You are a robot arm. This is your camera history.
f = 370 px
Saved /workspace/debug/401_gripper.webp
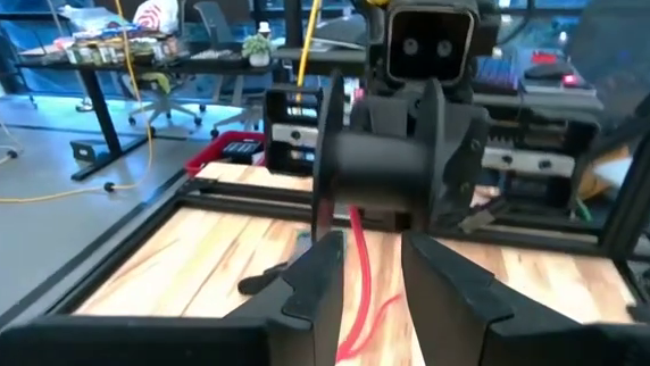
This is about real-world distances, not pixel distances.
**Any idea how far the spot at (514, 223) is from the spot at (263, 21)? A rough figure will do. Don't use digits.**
three hundred twenty-one centimetres

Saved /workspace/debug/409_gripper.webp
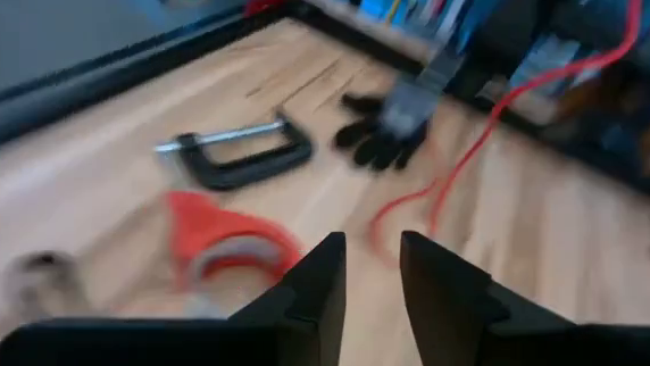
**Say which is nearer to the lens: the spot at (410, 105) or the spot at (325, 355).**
the spot at (325, 355)

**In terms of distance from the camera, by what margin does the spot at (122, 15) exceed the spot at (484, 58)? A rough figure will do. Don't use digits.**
one hundred fifty-three centimetres

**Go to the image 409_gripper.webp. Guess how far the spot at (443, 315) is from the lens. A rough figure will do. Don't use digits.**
seven centimetres

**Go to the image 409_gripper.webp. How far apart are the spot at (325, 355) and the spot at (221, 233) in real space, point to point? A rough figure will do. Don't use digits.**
twenty-four centimetres

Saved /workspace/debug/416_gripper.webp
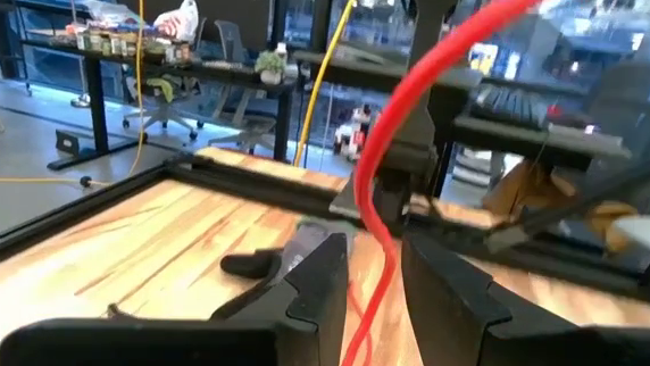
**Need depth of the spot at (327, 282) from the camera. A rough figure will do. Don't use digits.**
seven centimetres

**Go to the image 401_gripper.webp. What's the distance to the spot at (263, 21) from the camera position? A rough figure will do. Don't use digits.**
three hundred twenty-nine centimetres

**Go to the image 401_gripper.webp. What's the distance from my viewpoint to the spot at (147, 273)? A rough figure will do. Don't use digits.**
fifty-five centimetres

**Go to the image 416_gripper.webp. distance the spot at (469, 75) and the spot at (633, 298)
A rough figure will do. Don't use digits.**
fifty-nine centimetres

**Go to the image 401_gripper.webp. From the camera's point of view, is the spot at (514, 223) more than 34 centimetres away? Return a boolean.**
true

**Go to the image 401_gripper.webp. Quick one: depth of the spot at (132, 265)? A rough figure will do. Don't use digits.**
fifty-seven centimetres

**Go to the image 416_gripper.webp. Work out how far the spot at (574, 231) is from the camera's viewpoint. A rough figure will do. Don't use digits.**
fifty-six centimetres

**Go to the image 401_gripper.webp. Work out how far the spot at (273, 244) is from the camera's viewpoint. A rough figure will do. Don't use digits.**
sixty centimetres

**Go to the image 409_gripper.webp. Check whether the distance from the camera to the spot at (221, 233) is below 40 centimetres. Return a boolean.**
true

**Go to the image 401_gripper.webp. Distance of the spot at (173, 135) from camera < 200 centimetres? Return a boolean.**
false

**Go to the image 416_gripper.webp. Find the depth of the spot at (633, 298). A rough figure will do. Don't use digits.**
forty-six centimetres

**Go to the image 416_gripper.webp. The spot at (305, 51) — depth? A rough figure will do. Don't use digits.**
ninety-seven centimetres

